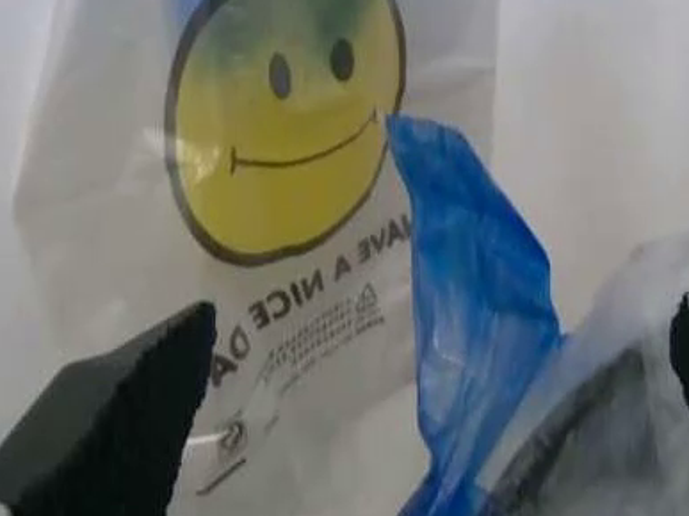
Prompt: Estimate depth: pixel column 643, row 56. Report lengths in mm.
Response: About 477 millimeters from the camera.

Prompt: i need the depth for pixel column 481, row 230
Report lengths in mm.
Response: About 147 millimeters from the camera.

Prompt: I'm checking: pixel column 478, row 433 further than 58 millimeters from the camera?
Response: yes

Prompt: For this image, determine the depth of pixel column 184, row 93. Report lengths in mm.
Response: 277 millimeters from the camera.

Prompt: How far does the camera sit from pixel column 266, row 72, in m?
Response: I'd say 0.288 meters.

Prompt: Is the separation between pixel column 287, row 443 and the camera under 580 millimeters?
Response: yes

